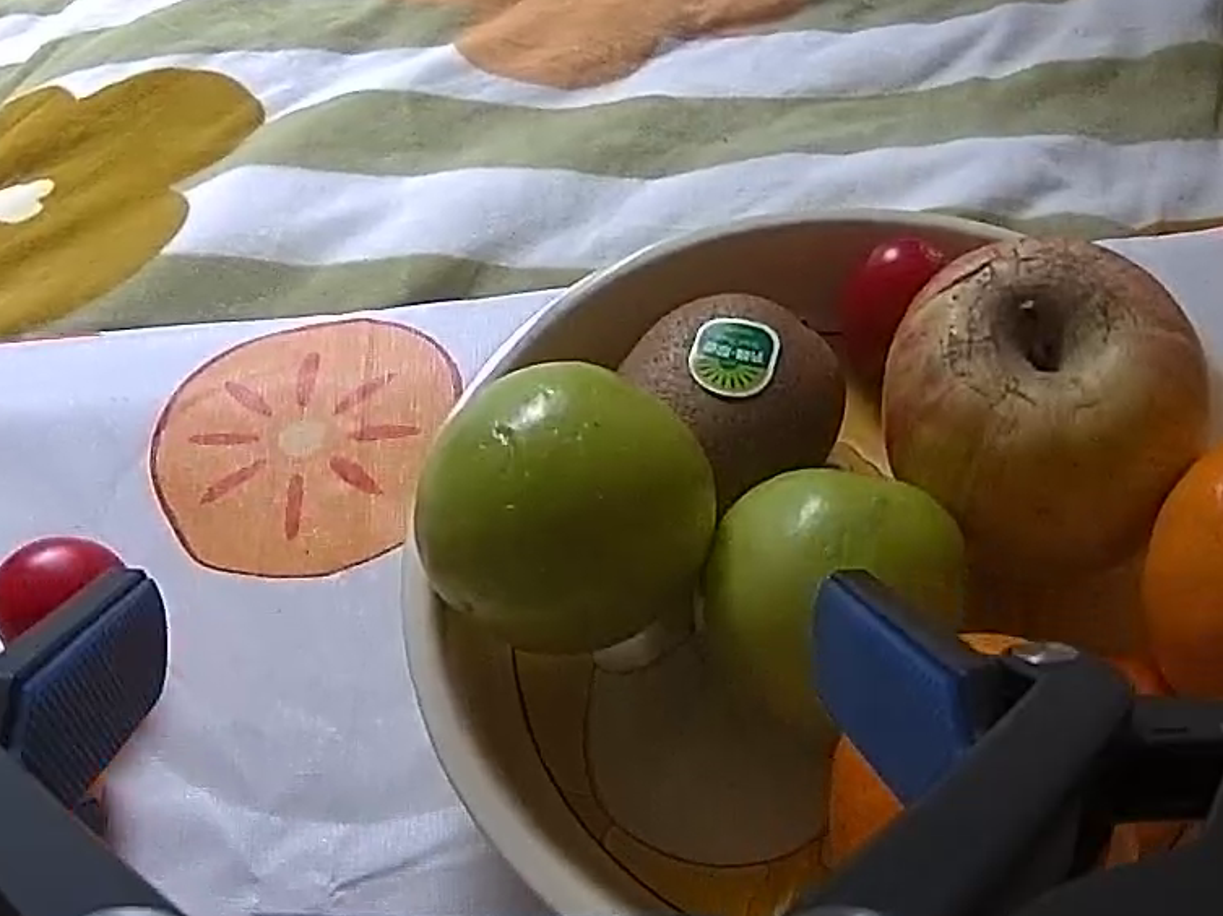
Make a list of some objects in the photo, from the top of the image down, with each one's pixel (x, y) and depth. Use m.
- red cherry tomato: [877, 293]; 0.278 m
- red apple: [1051, 397]; 0.211 m
- brown kiwi: [759, 410]; 0.244 m
- orange fruit: [301, 452]; 0.300 m
- green apple: [562, 507]; 0.209 m
- green apple: [770, 557]; 0.207 m

